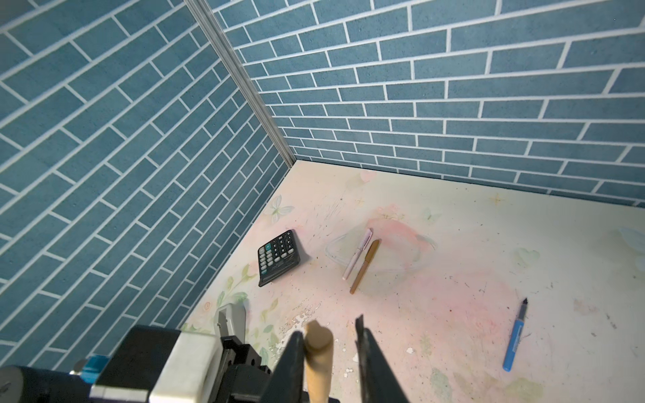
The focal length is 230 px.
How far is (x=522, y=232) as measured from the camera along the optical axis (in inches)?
18.62

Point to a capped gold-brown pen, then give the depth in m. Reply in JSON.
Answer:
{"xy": [364, 267], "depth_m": 0.546}

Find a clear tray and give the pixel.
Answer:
[401,254]

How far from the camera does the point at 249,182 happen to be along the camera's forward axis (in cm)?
80.2

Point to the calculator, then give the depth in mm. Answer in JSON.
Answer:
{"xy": [278, 256], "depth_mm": 631}

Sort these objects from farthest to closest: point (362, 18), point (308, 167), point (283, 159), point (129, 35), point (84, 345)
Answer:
point (283, 159) > point (308, 167) > point (84, 345) > point (129, 35) > point (362, 18)

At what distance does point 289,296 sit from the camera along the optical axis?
57.9 centimetres

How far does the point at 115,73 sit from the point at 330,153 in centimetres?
55.4

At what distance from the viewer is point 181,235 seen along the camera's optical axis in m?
0.649

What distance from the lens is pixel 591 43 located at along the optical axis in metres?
0.308

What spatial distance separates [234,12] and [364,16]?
338 millimetres

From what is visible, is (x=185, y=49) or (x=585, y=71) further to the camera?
(x=185, y=49)

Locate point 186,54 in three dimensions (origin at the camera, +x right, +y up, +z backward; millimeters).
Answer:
(-359, 371, -574)

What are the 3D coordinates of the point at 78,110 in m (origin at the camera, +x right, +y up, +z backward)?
(-0.489, 0.185, -0.444)

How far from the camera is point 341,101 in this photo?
23.14 inches

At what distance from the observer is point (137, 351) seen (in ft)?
0.353

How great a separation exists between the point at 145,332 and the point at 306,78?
23.96 inches

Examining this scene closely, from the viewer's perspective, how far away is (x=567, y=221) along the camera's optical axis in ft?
1.495

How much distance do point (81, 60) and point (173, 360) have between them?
617 millimetres

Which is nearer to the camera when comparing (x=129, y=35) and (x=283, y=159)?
(x=129, y=35)
